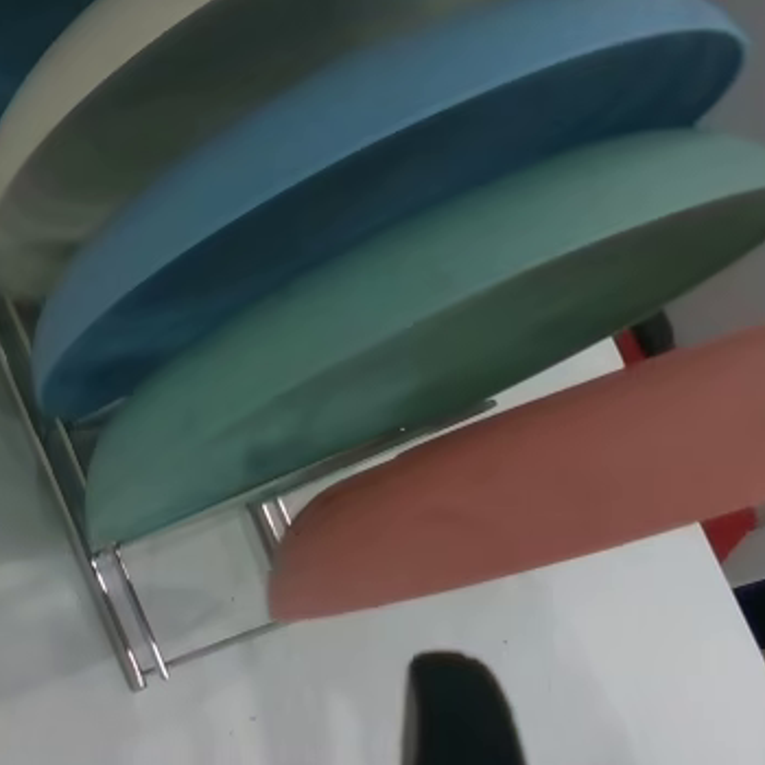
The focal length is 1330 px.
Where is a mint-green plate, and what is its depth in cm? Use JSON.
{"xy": [505, 278], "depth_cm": 24.7}
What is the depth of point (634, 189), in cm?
25.2
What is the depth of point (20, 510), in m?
0.356
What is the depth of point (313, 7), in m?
0.294
